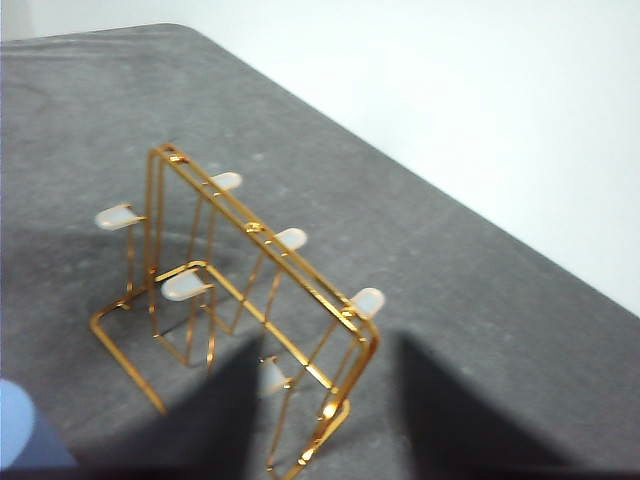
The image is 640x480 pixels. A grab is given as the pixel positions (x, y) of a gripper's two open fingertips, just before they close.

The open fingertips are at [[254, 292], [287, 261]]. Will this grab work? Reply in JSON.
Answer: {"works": true}

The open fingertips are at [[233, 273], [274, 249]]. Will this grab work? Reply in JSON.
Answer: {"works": true}

